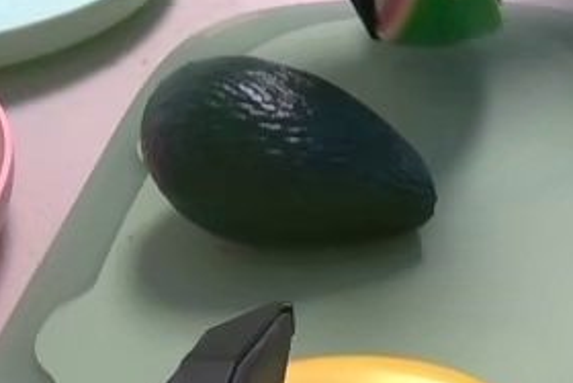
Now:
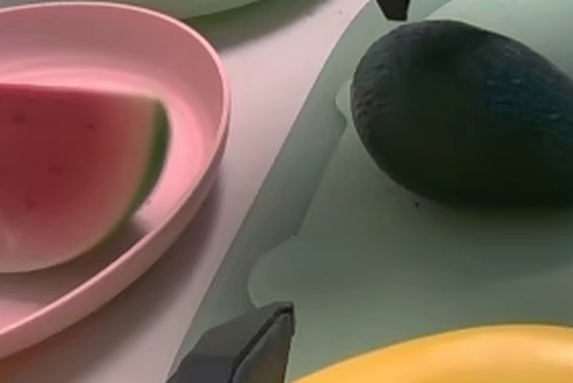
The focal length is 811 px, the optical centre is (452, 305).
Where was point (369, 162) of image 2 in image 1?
[169, 208]
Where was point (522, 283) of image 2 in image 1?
[336, 320]
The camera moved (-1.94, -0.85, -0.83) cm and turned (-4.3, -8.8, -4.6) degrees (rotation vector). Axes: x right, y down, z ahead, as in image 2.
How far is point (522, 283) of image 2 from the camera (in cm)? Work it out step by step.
In image 1: (336, 320)
Lens distortion: small
With the camera's turn undone = (336, 320) rotated by (4.3, 8.8, 4.6) degrees = (463, 255)
Disparity in x = 463 − 522 = -59 px
Pixels from centre = 463 − 452 = 11 px
Depth = (focal length × move right − pixels from centre × move ahead) ÷ disparity = (811 × (-1.94) − 11 × (-0.83)) ÷ (-59) = (-1573.34 − (-9.13)) ÷ (-59) = -1564.21 ÷ (-59) = 26.5 cm
